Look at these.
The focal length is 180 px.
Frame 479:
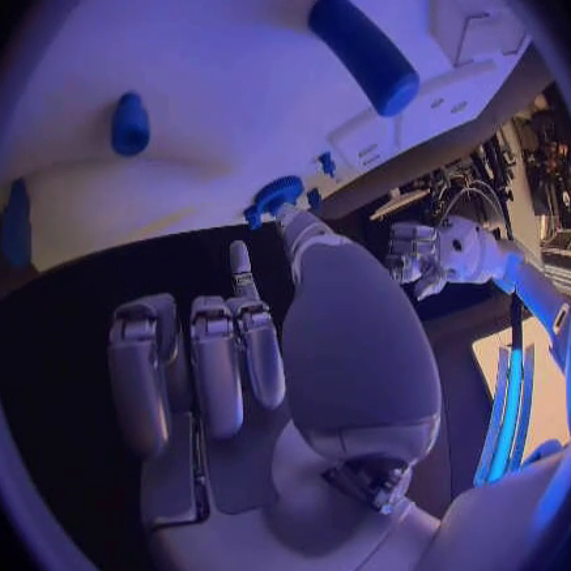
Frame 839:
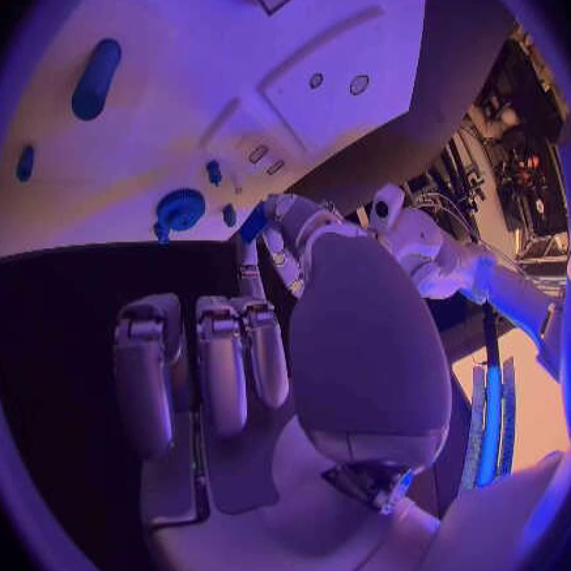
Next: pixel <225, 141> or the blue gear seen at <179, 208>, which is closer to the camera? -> Pixel <225, 141>.
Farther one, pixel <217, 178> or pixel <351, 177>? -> Pixel <351, 177>.
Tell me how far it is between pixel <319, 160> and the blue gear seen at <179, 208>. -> 7.7 in.
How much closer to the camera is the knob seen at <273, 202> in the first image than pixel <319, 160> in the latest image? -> 1.6 in.
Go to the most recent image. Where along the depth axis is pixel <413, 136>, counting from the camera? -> 9.2 in.
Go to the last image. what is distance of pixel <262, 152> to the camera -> 6.5 in.
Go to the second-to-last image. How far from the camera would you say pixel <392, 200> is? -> 48.3 in.
